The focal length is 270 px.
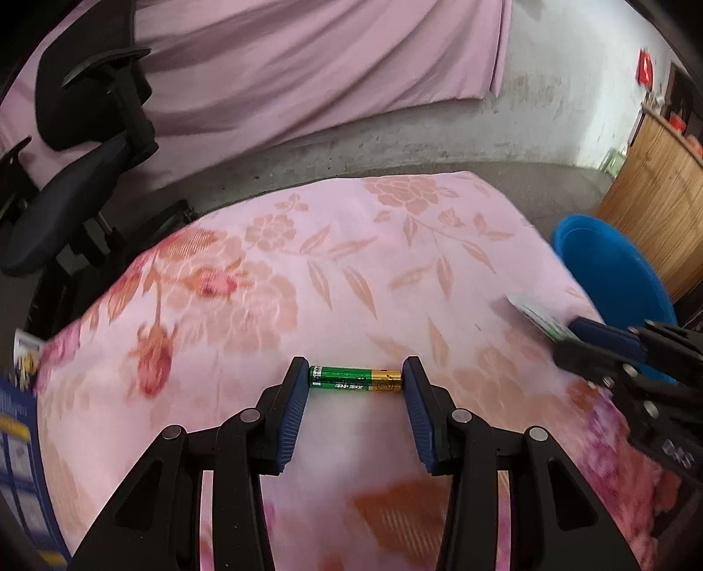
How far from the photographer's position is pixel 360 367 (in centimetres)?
12.0

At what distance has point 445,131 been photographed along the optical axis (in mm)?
991

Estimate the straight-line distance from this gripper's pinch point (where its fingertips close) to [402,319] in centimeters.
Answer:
3.5

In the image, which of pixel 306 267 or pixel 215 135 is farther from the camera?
pixel 215 135

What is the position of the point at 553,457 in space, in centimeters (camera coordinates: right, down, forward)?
(5.3, 4.3, 4.7)

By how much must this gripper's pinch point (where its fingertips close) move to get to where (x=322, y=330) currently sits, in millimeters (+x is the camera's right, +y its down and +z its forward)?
(-15, -18, 0)

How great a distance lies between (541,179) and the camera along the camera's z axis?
1.178m

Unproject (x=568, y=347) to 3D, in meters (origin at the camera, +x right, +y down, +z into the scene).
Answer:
(0.111, 0.026, 0.104)

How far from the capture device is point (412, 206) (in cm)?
18.0

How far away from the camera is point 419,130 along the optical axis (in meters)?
0.963

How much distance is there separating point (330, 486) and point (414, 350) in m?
0.074

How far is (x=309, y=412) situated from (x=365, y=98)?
952 mm

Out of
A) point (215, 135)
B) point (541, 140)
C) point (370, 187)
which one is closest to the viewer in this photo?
point (370, 187)

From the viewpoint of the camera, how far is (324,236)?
6.40 inches

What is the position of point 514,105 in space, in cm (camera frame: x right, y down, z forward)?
(80.9, -95.5, 91.3)

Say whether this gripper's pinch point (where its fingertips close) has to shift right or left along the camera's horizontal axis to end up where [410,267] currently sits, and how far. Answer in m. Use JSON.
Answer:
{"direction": "right", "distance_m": 0.034}

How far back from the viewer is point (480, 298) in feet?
0.464

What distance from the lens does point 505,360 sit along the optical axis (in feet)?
0.379

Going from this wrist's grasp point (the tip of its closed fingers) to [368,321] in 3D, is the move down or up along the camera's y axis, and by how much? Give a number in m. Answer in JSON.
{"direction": "up", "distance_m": 0.022}

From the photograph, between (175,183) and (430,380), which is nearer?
(430,380)

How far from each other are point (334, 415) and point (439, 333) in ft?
0.217

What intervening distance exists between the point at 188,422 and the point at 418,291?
0.440 ft

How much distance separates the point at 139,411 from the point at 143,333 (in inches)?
1.85

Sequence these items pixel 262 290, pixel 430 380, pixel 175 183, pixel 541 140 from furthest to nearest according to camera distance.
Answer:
pixel 541 140 > pixel 175 183 > pixel 262 290 > pixel 430 380

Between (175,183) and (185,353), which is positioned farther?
(175,183)

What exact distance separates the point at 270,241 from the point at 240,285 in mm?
34

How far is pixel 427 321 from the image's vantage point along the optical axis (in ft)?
0.448
